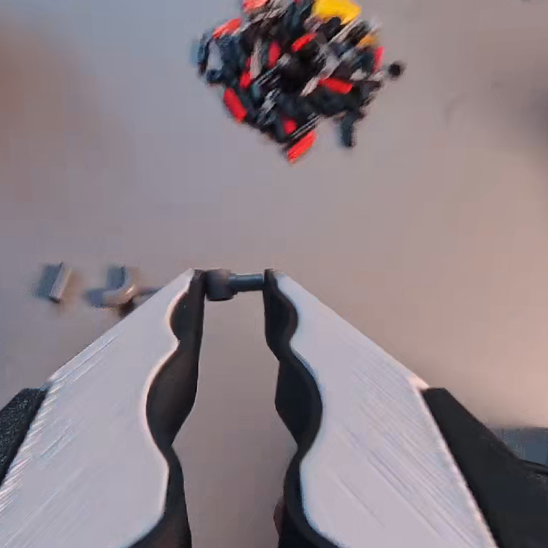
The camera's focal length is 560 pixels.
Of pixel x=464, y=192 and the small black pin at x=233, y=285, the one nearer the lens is the small black pin at x=233, y=285.
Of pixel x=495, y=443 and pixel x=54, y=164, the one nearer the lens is pixel x=495, y=443.
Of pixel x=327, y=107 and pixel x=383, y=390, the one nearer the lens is pixel x=383, y=390.
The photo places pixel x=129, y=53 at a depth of 28.2 cm.
